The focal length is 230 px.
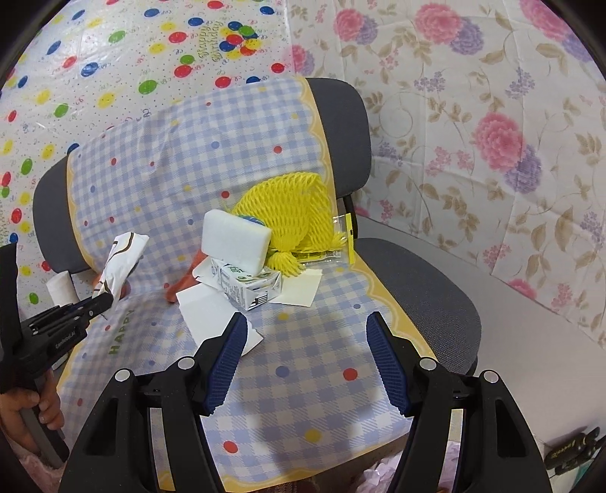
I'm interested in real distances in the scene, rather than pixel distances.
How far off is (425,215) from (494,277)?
22.0 centimetres

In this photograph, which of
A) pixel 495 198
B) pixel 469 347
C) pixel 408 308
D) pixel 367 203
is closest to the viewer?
pixel 469 347

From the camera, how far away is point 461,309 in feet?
0.868

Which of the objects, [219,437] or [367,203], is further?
[367,203]

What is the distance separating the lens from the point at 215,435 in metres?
0.171

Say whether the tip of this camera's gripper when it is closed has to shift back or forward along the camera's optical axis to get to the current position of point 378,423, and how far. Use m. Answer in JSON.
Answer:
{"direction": "forward", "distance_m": 0.049}

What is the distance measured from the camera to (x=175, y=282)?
441 mm

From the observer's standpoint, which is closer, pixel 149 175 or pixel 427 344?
pixel 427 344

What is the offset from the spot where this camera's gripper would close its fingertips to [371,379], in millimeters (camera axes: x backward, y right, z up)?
(-84, 67, -89)

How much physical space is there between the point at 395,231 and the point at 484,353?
0.423m

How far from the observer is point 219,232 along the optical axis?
321 millimetres

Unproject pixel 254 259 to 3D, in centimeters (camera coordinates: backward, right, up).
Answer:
(-32.9, -7.3, -0.2)

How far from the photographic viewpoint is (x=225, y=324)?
294 millimetres

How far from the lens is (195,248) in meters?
0.434

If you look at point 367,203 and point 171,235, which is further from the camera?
point 367,203

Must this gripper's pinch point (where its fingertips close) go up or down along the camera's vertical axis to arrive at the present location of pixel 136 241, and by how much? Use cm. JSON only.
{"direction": "up", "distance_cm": 5.8}

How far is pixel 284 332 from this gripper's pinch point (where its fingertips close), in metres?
0.167

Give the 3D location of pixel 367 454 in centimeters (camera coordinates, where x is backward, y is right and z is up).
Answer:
(-17.5, 6.6, -20.5)

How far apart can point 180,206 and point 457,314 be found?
48.8cm

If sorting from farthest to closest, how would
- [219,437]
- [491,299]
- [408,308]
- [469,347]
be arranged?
[491,299], [408,308], [469,347], [219,437]

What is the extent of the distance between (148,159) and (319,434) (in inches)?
19.18

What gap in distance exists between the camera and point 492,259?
1.238 ft

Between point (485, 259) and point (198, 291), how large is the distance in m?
0.564

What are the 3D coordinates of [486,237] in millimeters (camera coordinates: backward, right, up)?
(-375, 375, 43)

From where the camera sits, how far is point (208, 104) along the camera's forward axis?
0.350 meters

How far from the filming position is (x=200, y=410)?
0.193 ft

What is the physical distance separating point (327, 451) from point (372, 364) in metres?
0.106
